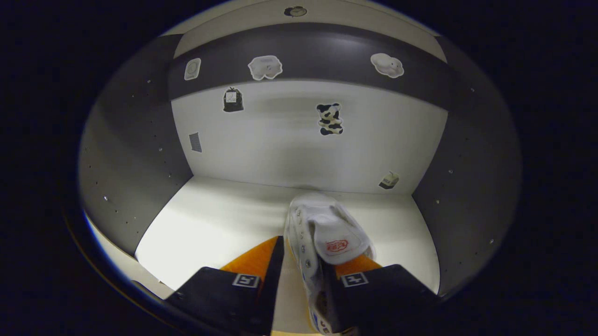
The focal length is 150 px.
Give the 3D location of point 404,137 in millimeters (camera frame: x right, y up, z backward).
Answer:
(158, 59, -179)

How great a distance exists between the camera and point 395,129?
0.17 metres

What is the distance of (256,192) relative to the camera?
0.26 meters

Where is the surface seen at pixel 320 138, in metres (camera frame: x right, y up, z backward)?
(0.028, 0.053, -0.201)

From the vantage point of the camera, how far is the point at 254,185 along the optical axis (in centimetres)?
27.3

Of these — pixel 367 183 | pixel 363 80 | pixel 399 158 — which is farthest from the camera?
pixel 367 183

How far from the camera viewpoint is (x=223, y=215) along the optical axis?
208mm

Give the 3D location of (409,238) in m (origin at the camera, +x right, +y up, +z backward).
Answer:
(0.176, -0.122, -0.168)

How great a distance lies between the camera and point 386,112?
0.16 metres

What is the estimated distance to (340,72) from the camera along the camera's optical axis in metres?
0.14

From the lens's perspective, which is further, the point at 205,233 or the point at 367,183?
the point at 367,183

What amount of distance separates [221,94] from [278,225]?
0.23 metres

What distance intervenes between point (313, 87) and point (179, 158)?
0.29 m

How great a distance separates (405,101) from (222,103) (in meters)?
0.26

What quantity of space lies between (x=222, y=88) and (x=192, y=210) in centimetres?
23.3

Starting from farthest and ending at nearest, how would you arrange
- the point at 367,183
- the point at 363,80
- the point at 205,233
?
the point at 367,183
the point at 205,233
the point at 363,80

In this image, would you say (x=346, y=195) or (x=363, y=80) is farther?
(x=346, y=195)

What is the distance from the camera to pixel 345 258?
0.298ft

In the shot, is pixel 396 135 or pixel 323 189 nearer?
pixel 396 135

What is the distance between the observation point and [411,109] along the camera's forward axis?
5.83 inches

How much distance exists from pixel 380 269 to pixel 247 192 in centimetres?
24.6

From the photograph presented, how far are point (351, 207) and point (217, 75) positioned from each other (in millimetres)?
318

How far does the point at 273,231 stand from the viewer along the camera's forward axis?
191 millimetres
